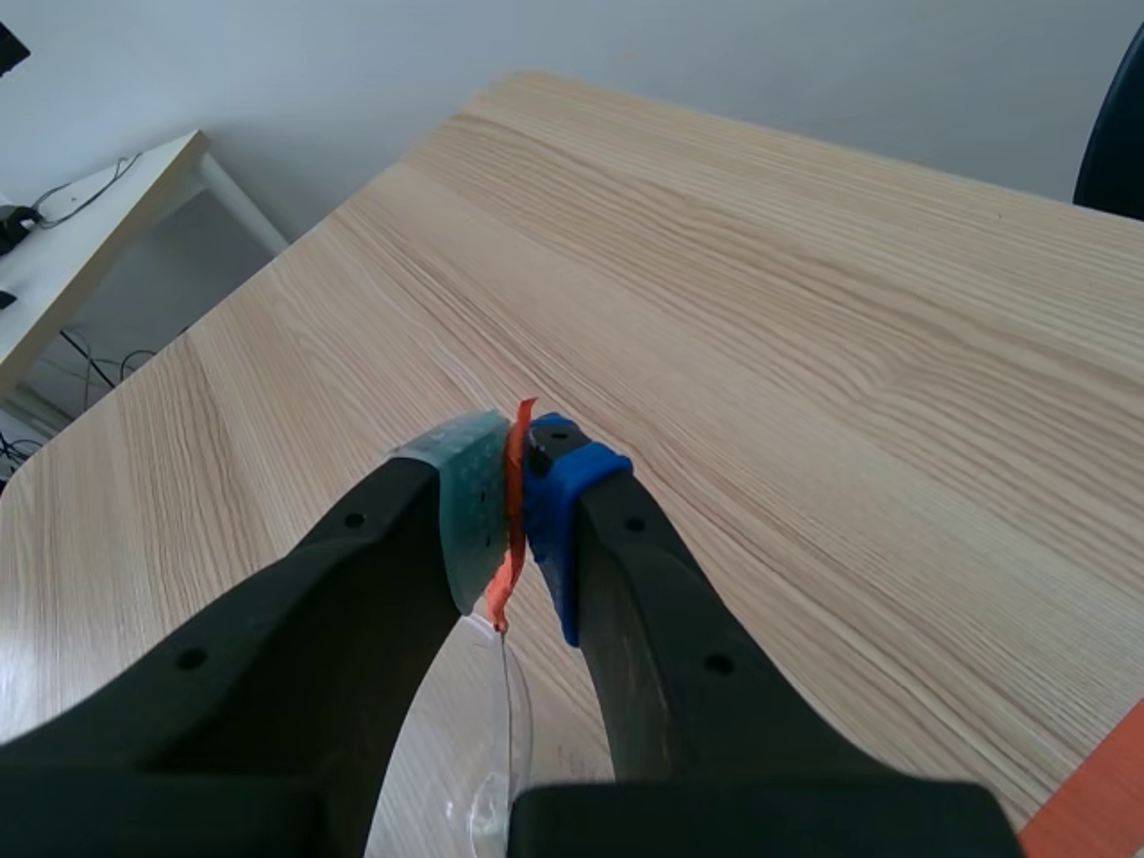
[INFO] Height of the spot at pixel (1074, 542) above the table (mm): 0
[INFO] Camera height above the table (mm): 262
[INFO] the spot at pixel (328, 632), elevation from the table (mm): 205
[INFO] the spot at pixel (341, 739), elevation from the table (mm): 195
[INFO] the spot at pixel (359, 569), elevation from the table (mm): 203
